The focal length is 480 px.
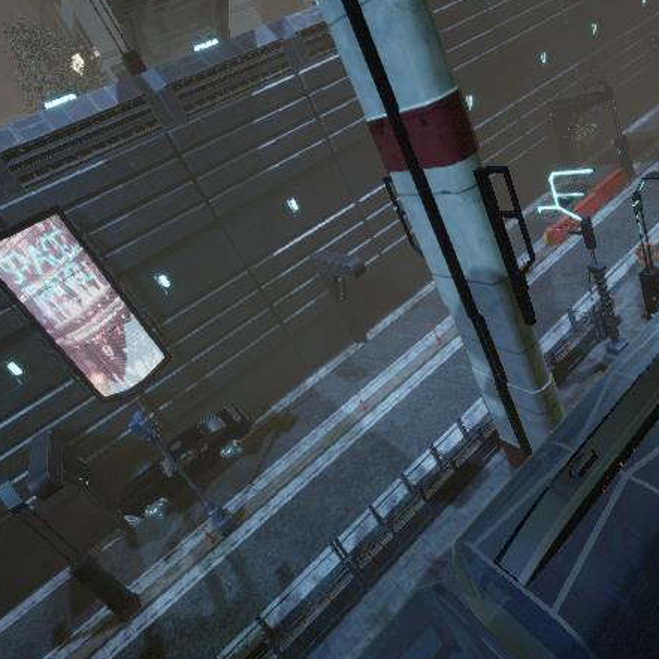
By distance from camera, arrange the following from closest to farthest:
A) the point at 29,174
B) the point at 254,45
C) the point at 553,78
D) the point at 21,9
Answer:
the point at 29,174 < the point at 254,45 < the point at 553,78 < the point at 21,9

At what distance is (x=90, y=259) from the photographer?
57.3 feet

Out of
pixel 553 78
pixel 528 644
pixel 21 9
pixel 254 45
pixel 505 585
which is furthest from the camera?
pixel 21 9

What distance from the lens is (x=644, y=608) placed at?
26.5 ft

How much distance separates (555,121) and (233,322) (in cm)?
2224

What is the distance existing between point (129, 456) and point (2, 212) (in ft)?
32.2

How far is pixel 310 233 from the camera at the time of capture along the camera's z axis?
842 inches

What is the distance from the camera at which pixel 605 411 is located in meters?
13.4

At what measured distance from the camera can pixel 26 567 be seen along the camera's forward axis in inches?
768

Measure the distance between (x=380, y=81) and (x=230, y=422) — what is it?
14806 mm

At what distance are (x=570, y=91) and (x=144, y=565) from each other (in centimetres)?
3241

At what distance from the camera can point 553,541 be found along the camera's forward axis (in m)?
6.15

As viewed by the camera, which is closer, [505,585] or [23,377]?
[505,585]

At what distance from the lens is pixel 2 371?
17711 mm

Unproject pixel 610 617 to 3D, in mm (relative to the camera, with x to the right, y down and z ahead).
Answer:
(4027, 4094, 6719)

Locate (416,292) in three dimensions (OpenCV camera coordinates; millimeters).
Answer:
(4717, -2058, 25115)

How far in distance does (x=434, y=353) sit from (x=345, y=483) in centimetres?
659

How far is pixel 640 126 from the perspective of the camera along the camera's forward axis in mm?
29896

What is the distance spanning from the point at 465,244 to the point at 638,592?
6.11 metres

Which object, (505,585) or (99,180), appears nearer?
(505,585)

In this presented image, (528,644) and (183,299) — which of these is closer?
(528,644)

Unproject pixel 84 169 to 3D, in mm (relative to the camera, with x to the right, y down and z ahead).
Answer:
(-8280, -5563, 17182)

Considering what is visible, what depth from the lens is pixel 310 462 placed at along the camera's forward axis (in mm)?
18081
